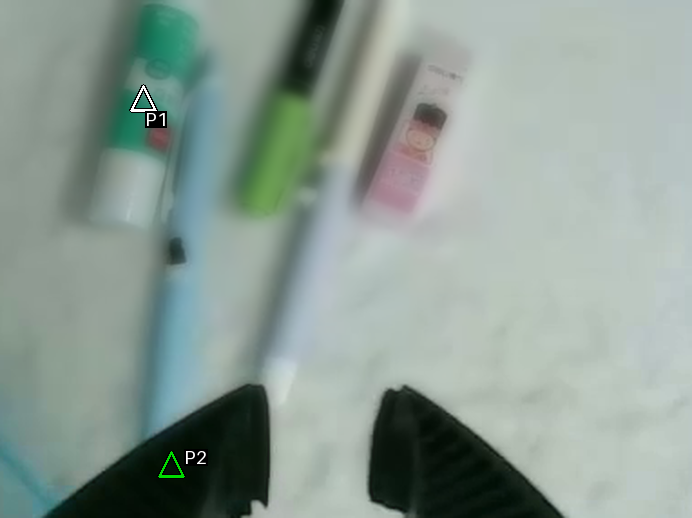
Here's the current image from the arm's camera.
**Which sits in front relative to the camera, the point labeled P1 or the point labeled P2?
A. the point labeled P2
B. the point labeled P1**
A.

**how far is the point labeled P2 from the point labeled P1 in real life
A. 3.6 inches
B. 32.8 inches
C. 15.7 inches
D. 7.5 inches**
D.

